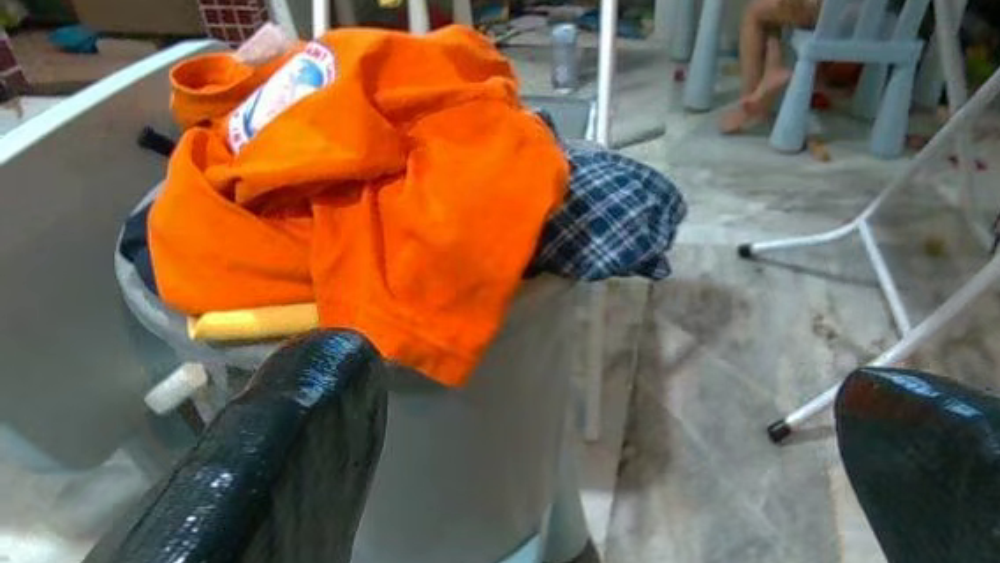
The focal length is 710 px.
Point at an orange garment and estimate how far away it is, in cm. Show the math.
Position in the image: (389, 203)
Opposite edges: (319, 318), (395, 33)
Apparent size = sqrt((395 - 319)**2 + (318 - 33)**2) = 295 px
Physical size ~ 16.1 cm
Depth = focal length * physical size / apparent size = 710 * 16.1 / 295 = 38.7 cm
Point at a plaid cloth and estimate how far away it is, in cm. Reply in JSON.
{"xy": [620, 215], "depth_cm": 42.8}
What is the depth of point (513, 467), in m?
0.550
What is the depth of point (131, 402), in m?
0.509
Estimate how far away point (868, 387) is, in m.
0.096
